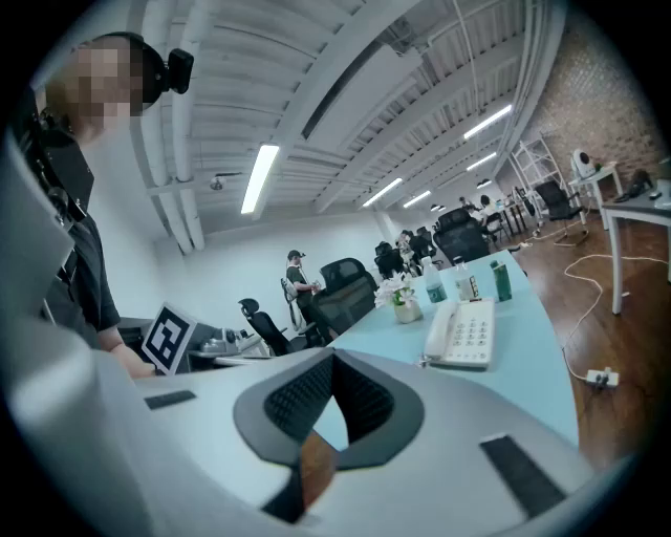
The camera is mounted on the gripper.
How far back from point [330, 140] is point [321, 192] along the optical axis? Round it. Spell it out. -> one hundred sixty-five centimetres
distance camera point [279, 192]
Round it. Spell it out. -> two hundred eighty-two centimetres
Work out whether point [344, 270] or point [448, 154] is the more distant one. -> point [448, 154]
